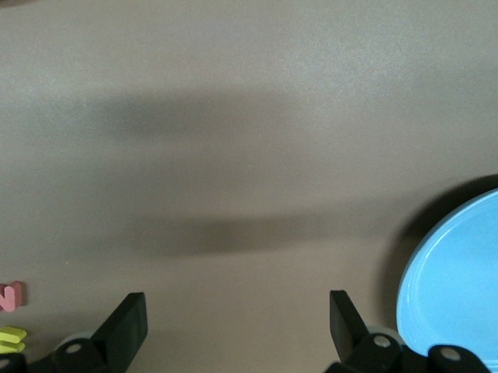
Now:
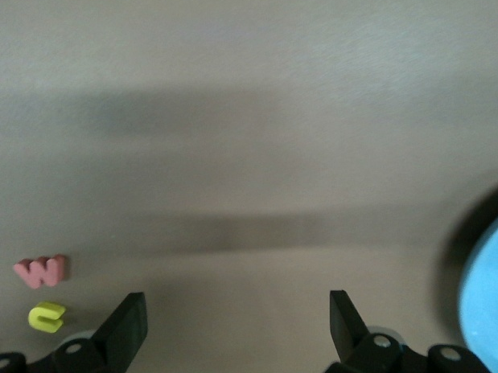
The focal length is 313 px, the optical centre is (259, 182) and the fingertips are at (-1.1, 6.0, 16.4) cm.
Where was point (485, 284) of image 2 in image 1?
[435, 276]
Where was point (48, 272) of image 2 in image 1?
[6, 299]
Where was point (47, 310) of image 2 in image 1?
[7, 334]
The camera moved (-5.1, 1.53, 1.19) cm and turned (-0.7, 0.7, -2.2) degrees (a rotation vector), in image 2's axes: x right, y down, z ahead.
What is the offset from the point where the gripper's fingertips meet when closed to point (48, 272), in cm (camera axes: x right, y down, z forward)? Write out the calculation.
In image 1: (6, 299)
Lens distortion: small
Corrected for the turn = (6, 299) rotated by (0.7, -0.7, 2.2) degrees = (-4, 286)
Disparity in x = -4 - 48 = -52 px
Pixels from centre = -4 - 259 = -263 px
Depth = (focal length · move right - pixels from centre · move ahead) / disparity = (313 · (-5.1) - (-263) · 1.19) / (-52) = (-1596.3 - (-312.97)) / (-52) = -1283.33 / (-52) = 24.7 cm
Right of the camera ≈ -16.8 cm
Down from the camera ≈ 7.3 cm
From the fingertips = (right, down, depth) - fingertips = (-16.8, 7.3, 24.7) - (-1.1, 6.0, 16.4) = (-15.7, 1.3, 8.3) cm
Between the fingers? no
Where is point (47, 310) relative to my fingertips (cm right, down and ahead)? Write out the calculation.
In image 1: (7, 334)
Lens distortion: small
Corrected for the turn = (7, 334) rotated by (0.7, -0.7, 2.2) degrees = (-4, 321)
Disparity in x = -4 - 47 = -51 px
Pixels from centre = -4 - 259 = -263 px
Depth = (focal length · move right - pixels from centre · move ahead) / disparity = (313 · (-5.1) - (-263) · 1.19) / (-51) = (-1596.3 - (-312.97)) / (-51) = -1283.33 / (-51) = 25.2 cm
Right of the camera ≈ -17.3 cm
Down from the camera ≈ 10.5 cm
From the fingertips = (right, down, depth) - fingertips = (-17.3, 10.5, 25.2) - (-1.1, 6.0, 16.4) = (-16.2, 4.5, 8.8) cm
Between the fingers? no
